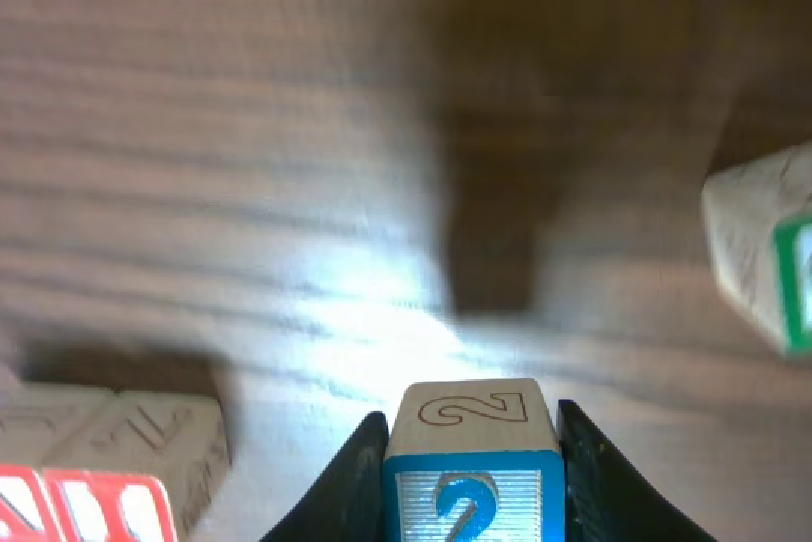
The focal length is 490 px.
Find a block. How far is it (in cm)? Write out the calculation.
Position in the image: (472, 456)
Edges: (385, 460), (561, 460)
Size in pixels = 561 − 385 = 176 px
Physical size ≈ 2.8 cm
Depth = focal length × physical size ÷ size in pixels = 490 × 2.8 ÷ 176 = 7.8 cm
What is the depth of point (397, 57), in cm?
10.7
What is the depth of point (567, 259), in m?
0.125
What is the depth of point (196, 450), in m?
0.133
